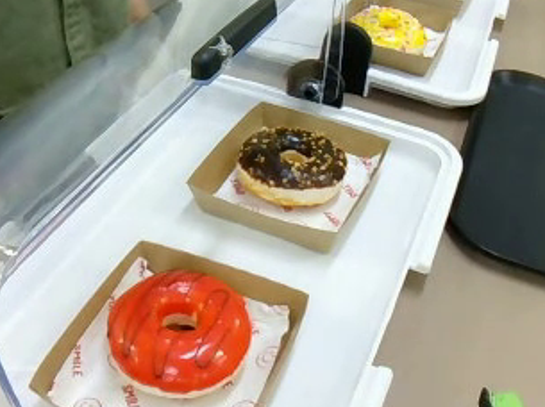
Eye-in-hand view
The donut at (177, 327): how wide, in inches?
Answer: I'd estimate 3.6 in.
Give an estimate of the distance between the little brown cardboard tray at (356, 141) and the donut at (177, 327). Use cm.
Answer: About 27.1 cm apart.
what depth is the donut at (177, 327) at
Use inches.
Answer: About 16.2 in.
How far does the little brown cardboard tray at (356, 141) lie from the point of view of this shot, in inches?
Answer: Approximately 23.1 in.
